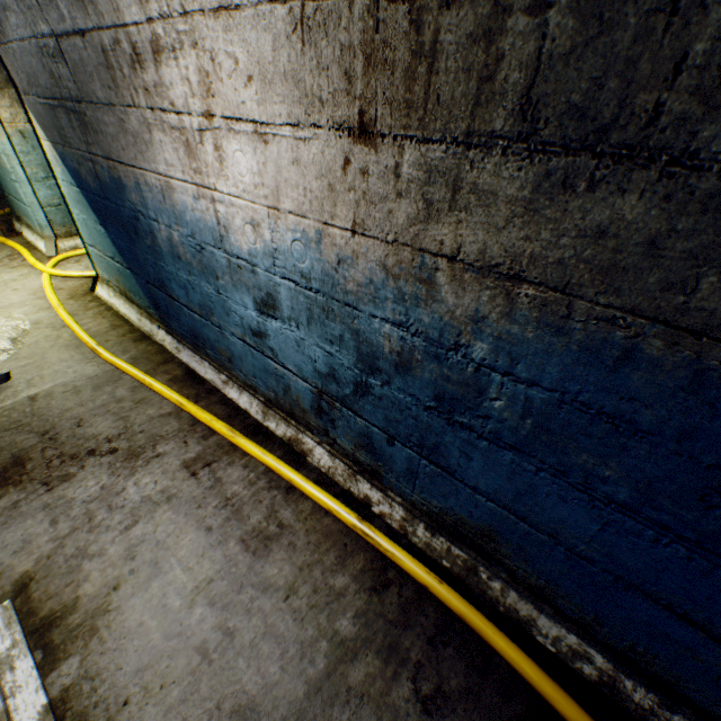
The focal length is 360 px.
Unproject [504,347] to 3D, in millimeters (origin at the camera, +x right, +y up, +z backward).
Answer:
(484, 44, -1214)

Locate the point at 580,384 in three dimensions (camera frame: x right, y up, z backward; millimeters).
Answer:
(672, -74, -1101)

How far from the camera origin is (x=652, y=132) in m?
0.76

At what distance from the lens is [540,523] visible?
1462 millimetres

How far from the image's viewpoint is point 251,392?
2.76 meters

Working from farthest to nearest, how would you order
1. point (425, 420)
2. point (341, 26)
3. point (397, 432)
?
point (397, 432) > point (425, 420) > point (341, 26)

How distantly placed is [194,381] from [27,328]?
2.11m

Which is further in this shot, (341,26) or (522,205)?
(341,26)

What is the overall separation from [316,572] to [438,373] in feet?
4.21

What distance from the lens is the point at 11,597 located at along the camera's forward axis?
178cm

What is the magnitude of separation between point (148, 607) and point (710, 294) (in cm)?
246

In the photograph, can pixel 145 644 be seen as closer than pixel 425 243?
No

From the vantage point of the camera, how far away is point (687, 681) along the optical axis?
133 centimetres

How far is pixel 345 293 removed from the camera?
63.2 inches

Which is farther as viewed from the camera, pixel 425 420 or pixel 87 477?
pixel 87 477

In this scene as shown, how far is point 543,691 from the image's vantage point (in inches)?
59.6

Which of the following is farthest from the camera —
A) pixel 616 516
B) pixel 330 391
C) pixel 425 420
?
pixel 330 391

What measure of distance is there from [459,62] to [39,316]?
477 cm

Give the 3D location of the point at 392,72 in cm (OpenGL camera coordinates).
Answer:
(9, 84, -105)

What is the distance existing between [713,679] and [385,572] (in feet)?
4.20

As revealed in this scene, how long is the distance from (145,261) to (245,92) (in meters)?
2.09

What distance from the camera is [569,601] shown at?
1.55 meters

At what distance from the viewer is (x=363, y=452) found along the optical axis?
6.94ft
